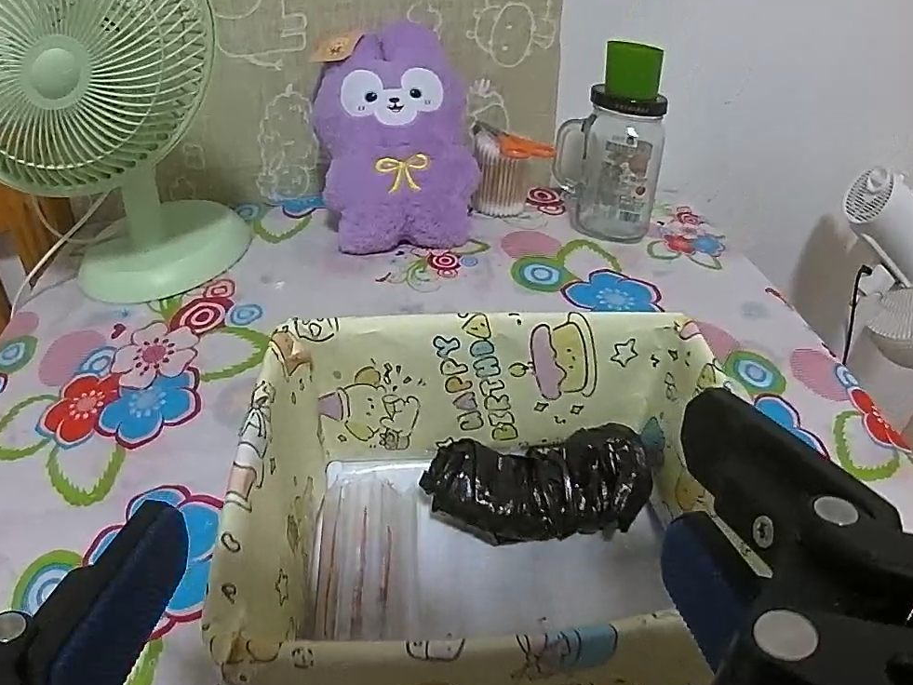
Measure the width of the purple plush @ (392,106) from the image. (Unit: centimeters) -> 12.1 centimeters
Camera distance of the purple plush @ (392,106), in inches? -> 18.2 inches
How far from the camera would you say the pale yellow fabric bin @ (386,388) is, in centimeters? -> 26.1 centimeters
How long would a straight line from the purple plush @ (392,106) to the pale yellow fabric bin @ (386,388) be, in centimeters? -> 30.0 centimeters
